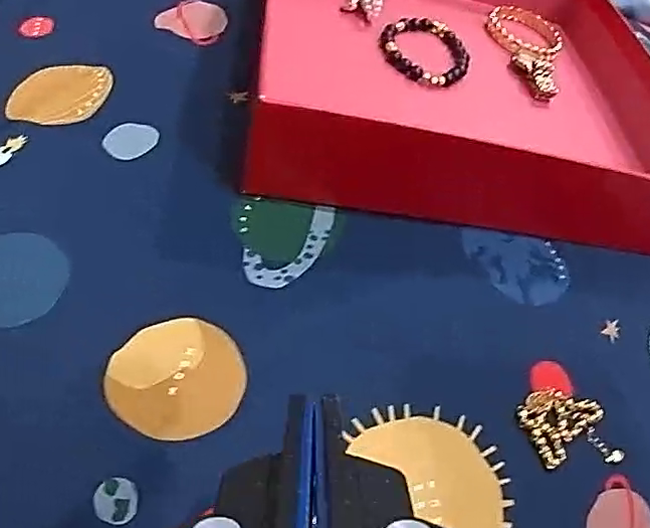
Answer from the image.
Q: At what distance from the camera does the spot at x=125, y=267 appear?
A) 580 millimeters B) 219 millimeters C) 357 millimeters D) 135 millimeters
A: B
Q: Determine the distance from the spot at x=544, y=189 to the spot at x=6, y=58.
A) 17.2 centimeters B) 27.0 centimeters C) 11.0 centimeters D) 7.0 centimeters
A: B
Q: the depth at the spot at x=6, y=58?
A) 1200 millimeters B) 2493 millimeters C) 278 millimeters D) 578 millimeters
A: C
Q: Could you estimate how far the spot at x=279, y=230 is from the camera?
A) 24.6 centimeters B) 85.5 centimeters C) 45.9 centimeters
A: A
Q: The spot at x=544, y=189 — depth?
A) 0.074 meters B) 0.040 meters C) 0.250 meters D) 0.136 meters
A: C
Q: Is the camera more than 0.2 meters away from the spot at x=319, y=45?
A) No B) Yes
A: B
